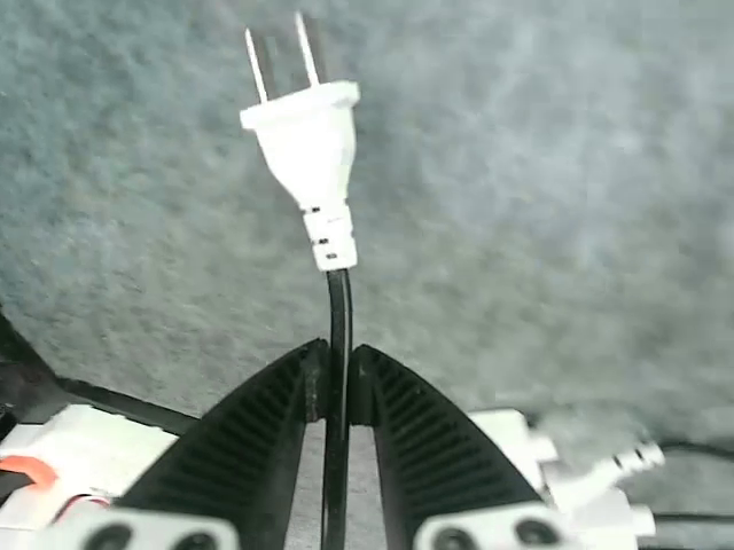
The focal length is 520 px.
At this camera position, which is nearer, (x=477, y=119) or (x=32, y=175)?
(x=477, y=119)

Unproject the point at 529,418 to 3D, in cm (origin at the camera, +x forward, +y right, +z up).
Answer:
(17.6, 5.1, -4.8)

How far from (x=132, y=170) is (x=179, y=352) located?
7.0 centimetres

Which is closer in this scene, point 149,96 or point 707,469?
point 149,96

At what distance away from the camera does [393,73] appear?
115 mm

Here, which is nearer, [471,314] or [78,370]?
[471,314]

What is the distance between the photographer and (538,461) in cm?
17.2

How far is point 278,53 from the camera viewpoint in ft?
0.379

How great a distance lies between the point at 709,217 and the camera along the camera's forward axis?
12.4 centimetres

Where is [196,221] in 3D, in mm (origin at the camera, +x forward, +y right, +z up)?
(147, -52, 15)

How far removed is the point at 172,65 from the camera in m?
0.121

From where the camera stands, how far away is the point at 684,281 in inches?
5.35

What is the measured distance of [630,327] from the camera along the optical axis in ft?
0.483

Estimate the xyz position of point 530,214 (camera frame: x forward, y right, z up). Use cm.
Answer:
(13.1, 3.8, 1.5)

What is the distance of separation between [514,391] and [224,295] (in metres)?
0.099

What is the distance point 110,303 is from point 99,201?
1.60 inches

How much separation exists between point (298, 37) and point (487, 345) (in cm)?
10.1

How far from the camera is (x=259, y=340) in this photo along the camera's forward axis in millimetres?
173

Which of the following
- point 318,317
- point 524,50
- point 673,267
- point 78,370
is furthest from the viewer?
point 78,370

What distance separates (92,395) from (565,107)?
20.0cm

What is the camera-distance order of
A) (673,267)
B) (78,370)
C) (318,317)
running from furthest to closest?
(78,370)
(318,317)
(673,267)

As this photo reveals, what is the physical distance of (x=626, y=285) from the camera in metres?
0.139

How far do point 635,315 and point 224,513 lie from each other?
11.9 centimetres
